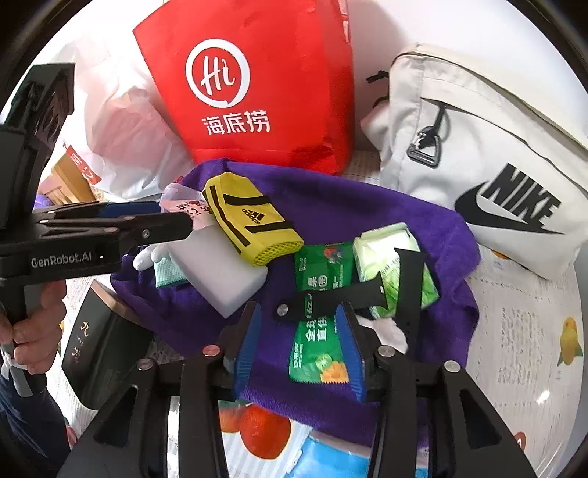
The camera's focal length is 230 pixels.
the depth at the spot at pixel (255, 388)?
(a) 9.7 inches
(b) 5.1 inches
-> (b) 5.1 inches
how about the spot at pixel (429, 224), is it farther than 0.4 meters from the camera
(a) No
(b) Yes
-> (a) No
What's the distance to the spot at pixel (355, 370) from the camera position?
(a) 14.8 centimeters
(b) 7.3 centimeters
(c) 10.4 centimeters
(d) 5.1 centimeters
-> (b) 7.3 centimeters
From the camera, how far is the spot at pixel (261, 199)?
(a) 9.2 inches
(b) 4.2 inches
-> (a) 9.2 inches
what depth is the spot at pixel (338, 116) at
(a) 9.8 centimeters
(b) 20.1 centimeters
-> (b) 20.1 centimeters
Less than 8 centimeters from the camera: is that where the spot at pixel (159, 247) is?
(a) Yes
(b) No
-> (b) No
